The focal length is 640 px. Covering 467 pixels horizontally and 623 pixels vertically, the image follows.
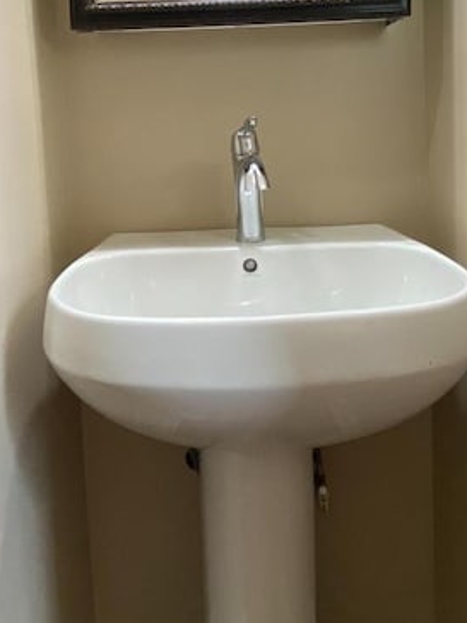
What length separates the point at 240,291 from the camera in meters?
1.02

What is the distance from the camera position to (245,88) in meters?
1.06

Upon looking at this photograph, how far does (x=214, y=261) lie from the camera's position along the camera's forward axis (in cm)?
101

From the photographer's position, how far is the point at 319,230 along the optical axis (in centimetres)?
109

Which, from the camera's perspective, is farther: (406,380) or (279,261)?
(279,261)

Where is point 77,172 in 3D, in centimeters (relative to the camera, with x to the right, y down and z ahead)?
(-28, -25, 111)

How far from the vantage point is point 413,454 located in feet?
4.17

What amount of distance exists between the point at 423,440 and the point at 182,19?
0.87m

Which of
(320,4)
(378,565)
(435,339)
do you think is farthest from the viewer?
(378,565)

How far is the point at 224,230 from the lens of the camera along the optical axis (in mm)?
1118

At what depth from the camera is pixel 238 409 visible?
714 millimetres

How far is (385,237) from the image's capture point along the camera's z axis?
3.38 ft

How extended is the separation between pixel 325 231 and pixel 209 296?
0.23 m

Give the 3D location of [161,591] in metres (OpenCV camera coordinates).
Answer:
(-0.14, 0.50, 1.35)

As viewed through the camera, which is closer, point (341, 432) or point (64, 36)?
point (341, 432)

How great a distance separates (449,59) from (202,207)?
479 millimetres

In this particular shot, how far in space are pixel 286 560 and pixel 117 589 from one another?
50 cm

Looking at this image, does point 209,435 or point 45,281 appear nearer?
point 209,435

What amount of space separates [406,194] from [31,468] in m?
0.74

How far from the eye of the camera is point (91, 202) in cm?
112

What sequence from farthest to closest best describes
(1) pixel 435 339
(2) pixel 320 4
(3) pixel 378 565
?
(3) pixel 378 565
(2) pixel 320 4
(1) pixel 435 339

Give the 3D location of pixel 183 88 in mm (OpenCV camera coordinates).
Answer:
(-87, -393, 1060)

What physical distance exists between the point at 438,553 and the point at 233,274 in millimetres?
668
